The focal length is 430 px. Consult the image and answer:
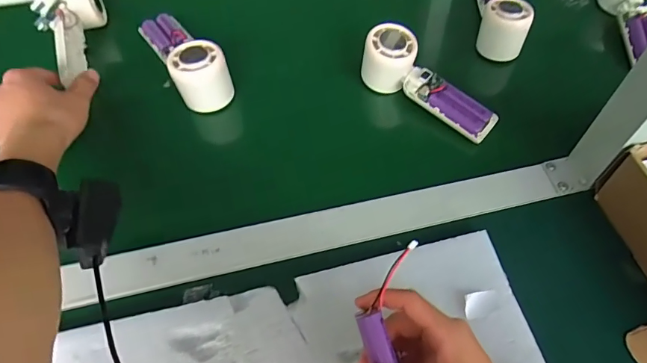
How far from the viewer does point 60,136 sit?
393mm

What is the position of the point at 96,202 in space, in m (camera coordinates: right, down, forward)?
(-0.180, 0.017, 0.366)

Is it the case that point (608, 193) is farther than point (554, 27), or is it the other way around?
point (554, 27)

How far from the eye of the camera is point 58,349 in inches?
13.38

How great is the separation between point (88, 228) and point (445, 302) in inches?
11.28

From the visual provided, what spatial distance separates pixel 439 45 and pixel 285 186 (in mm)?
398

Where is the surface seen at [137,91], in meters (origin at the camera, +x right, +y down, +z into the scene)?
(-0.247, -0.120, 0.614)

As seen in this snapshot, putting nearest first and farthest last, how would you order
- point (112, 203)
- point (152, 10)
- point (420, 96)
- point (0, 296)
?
point (0, 296)
point (112, 203)
point (420, 96)
point (152, 10)

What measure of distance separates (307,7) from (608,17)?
0.421 meters

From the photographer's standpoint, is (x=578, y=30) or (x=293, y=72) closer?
(x=578, y=30)

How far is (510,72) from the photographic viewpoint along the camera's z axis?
545 millimetres

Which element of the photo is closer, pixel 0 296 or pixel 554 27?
pixel 0 296

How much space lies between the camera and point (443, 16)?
74.7 centimetres

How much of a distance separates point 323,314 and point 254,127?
409 millimetres

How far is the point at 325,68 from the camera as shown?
666mm

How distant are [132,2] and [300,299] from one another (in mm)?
481

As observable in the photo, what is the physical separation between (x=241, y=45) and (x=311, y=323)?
0.470 m

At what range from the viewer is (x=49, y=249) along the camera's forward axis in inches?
12.49

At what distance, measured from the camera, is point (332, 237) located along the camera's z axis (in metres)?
0.393

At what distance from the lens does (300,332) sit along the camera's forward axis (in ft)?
1.116

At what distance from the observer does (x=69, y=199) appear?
35.5cm

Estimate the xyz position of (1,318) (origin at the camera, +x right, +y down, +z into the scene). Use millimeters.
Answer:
(-170, 74, 245)

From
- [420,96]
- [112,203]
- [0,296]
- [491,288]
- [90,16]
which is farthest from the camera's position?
[90,16]
